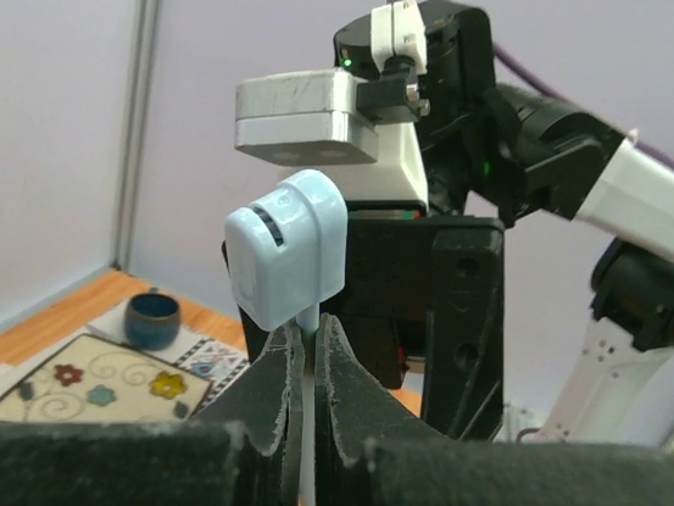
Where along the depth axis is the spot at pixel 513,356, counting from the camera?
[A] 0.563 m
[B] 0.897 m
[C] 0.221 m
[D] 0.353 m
B
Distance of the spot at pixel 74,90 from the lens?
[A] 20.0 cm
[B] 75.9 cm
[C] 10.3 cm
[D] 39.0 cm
B
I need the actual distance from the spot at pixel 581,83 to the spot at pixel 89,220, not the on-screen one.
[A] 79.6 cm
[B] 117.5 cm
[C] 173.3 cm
A
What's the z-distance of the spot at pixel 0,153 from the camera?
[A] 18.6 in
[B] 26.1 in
B
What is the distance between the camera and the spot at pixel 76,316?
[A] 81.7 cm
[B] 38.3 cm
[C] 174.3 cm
A
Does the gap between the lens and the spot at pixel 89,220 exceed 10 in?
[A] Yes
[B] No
A
